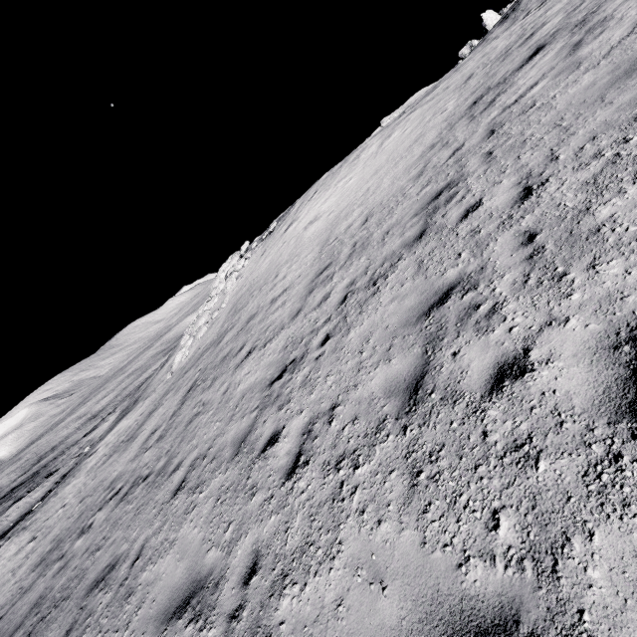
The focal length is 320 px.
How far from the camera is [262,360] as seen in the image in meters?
9.02

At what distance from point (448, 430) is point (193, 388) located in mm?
11044

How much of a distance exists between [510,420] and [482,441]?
1.07ft

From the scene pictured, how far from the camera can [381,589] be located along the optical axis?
9.27 feet

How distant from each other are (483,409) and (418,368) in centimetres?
116

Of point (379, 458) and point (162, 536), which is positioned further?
point (162, 536)

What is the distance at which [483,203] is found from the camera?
6191 millimetres

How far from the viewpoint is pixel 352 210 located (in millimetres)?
12586

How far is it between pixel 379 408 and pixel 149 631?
476 centimetres

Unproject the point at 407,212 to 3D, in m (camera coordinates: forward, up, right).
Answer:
(8.73, 2.91, 2.44)

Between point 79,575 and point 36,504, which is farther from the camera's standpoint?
point 36,504

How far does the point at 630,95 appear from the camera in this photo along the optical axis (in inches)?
205

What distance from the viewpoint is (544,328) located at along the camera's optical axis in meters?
3.42

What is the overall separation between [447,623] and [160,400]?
53.0 ft

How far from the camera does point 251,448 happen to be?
244 inches

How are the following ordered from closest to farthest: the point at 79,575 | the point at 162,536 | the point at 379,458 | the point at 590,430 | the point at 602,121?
the point at 590,430 → the point at 379,458 → the point at 602,121 → the point at 162,536 → the point at 79,575

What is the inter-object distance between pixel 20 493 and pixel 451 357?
60.7m

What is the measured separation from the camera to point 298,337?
832 cm

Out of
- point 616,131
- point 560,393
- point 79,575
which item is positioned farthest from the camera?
point 79,575

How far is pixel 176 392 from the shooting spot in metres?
14.0

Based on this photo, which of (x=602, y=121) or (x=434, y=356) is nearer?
(x=434, y=356)

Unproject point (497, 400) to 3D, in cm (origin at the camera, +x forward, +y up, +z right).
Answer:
(325, -84, 182)

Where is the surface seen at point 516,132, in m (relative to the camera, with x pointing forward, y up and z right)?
(7.34, 4.28, 4.55)
